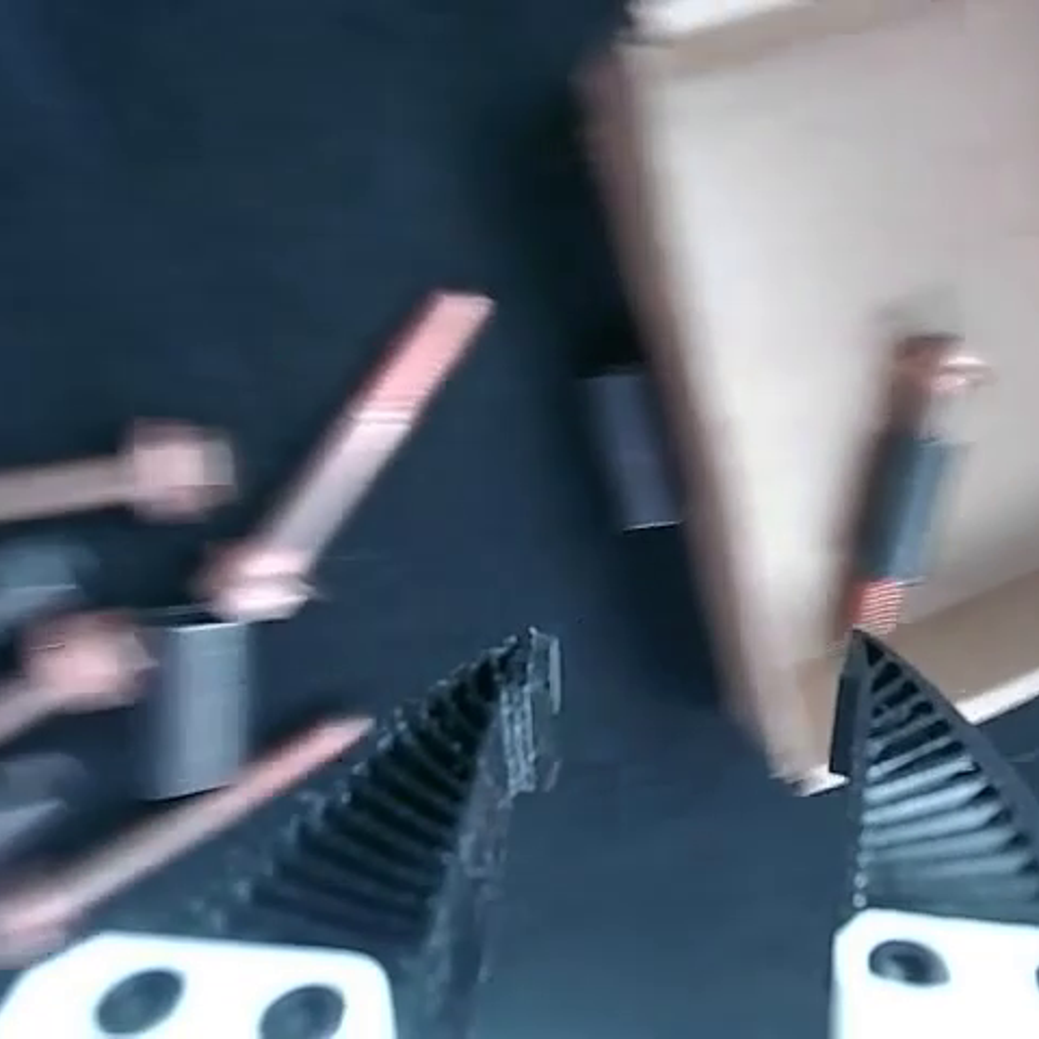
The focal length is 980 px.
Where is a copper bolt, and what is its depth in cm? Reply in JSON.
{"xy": [252, 583], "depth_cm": 19.9}
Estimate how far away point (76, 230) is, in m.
0.190
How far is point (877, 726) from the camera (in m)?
0.105
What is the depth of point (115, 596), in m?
0.203
